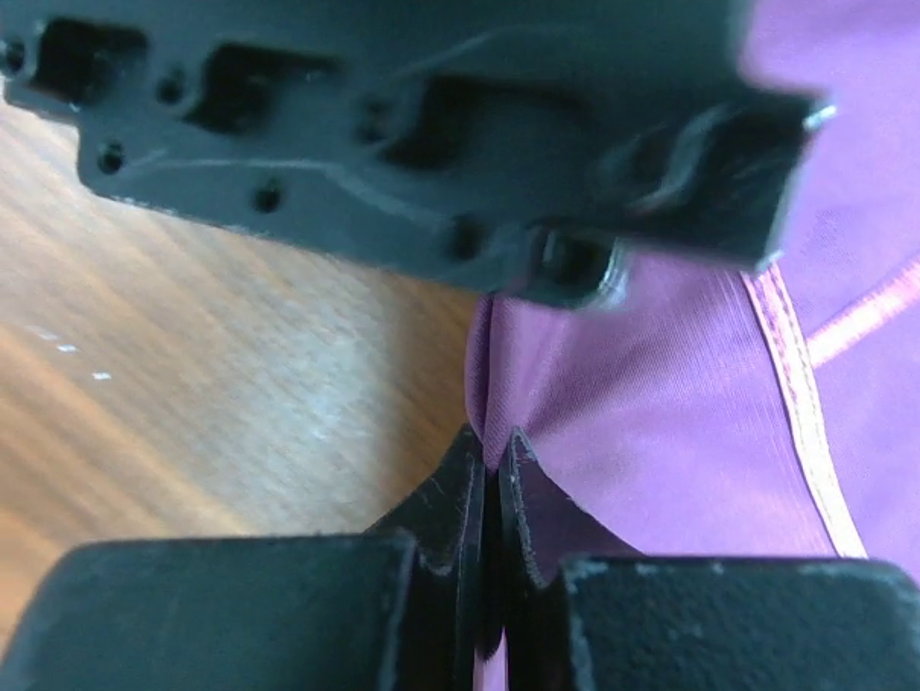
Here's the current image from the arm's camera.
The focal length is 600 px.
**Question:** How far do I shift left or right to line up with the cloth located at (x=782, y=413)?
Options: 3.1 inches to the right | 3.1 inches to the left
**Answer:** 3.1 inches to the right

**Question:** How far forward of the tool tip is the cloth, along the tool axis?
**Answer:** 0.5 inches.

